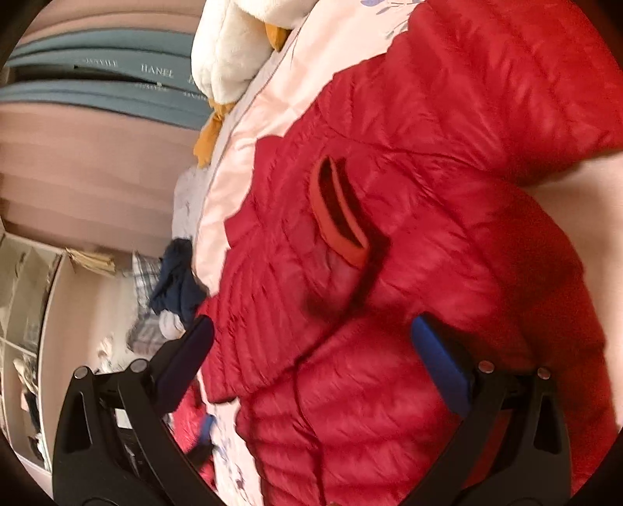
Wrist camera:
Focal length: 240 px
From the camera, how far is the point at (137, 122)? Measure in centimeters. 82.1 centimetres
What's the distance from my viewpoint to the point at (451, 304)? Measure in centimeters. 9.8 centimetres
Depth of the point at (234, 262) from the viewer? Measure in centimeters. 34.5 centimetres
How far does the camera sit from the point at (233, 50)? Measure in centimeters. 37.3 centimetres
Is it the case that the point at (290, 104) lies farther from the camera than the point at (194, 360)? yes
